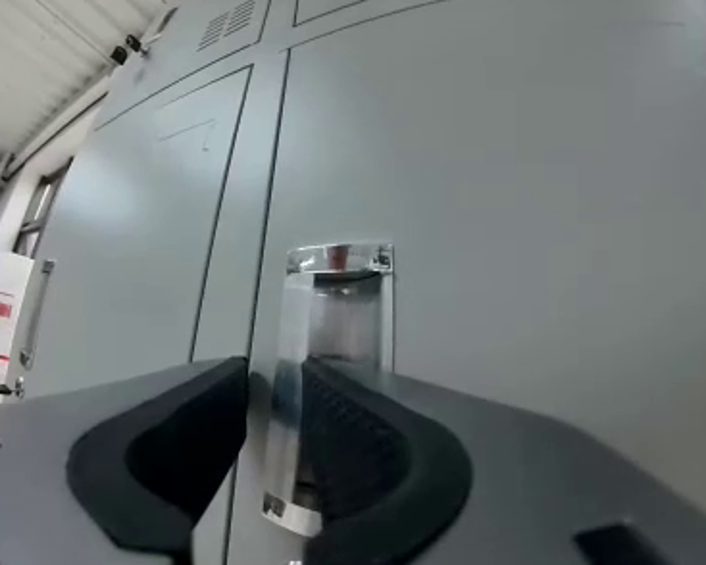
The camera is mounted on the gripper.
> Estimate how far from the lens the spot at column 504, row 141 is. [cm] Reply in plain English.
Judging by eye, the spot at column 504, row 141 is 10.3 centimetres from the camera.
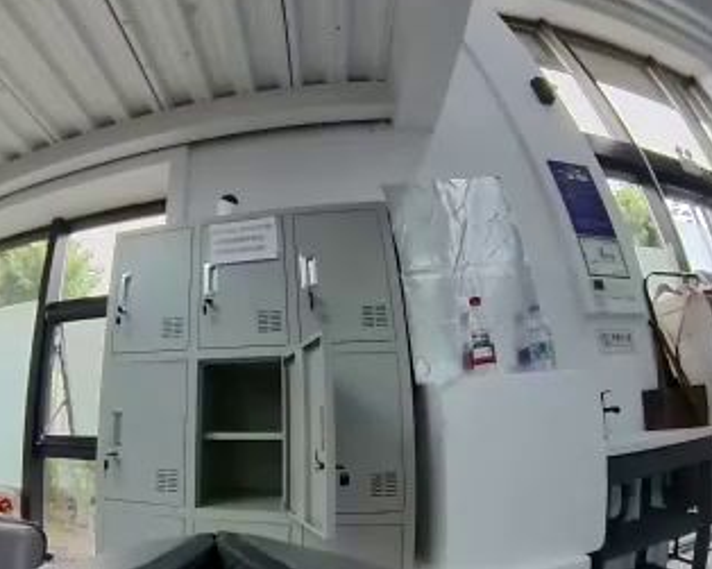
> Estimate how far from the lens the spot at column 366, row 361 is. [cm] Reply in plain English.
Judging by eye, the spot at column 366, row 361 is 93.6 centimetres from the camera.
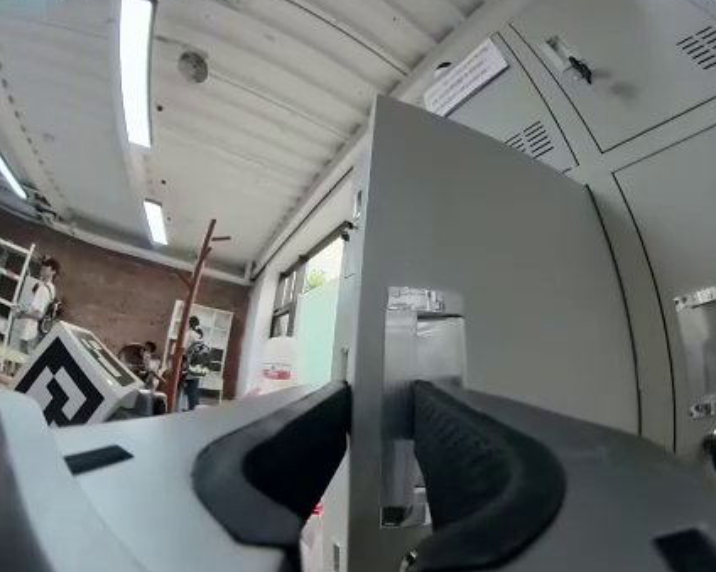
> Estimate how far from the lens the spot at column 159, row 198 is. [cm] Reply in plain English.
Judging by eye, the spot at column 159, row 198 is 279.9 centimetres from the camera.
